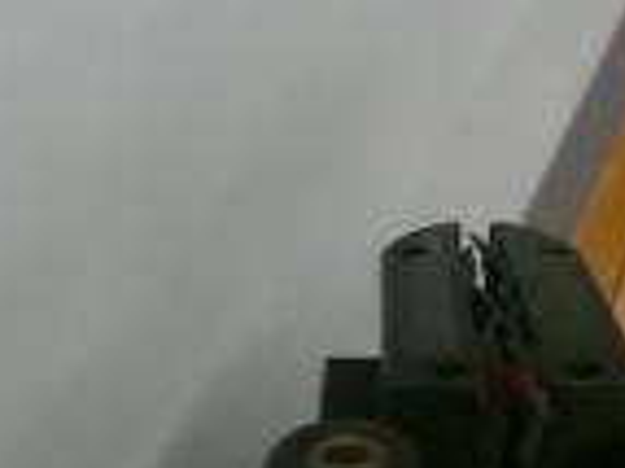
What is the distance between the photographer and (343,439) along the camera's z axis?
7.1 cm

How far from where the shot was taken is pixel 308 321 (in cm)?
15.4

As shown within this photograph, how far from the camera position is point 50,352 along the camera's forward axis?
0.15 metres

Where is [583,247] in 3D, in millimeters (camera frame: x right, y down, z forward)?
(40, 2, 137)

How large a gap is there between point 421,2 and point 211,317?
0.247ft

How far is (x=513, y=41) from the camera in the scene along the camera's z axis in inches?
7.09

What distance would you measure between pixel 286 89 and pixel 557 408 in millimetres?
112

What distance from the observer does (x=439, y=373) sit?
0.255 ft

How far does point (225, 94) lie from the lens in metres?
0.17

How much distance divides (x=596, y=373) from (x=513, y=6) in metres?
0.12

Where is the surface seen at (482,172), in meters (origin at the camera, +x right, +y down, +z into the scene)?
(0.030, -0.011, 0.167)

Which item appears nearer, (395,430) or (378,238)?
(395,430)

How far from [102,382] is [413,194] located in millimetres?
60

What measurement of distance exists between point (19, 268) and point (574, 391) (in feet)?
0.36

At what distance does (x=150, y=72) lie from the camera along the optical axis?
0.581 feet

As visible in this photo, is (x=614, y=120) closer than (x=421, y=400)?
No

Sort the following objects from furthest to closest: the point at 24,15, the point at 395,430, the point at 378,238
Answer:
the point at 24,15
the point at 378,238
the point at 395,430

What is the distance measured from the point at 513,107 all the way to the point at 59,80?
0.08 m

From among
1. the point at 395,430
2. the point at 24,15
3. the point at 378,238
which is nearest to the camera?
the point at 395,430

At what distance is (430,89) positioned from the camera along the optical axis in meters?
0.17

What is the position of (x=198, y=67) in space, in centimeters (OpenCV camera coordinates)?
(-2.0, -3.0, 17.7)

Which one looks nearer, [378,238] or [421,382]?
[421,382]

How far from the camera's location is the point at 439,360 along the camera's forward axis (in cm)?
7.8
